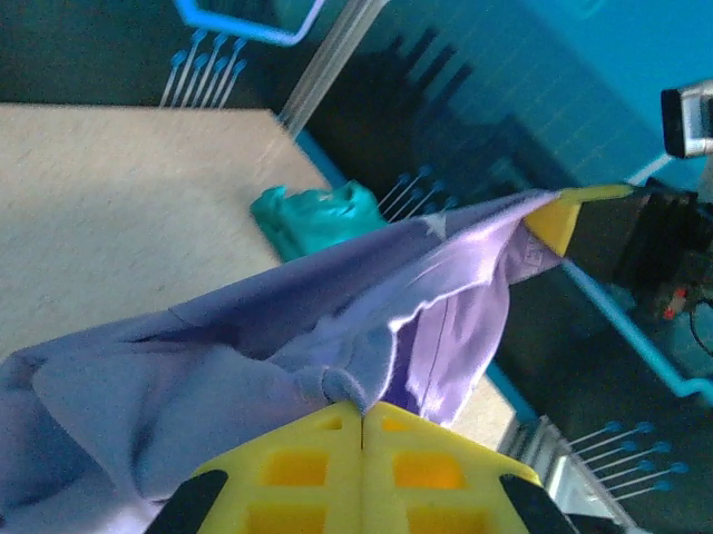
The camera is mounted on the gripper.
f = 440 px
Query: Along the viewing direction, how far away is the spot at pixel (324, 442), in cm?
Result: 7.2
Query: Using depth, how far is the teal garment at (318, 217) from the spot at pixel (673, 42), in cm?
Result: 50.0
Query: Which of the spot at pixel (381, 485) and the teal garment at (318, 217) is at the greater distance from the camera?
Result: teal garment at (318, 217)
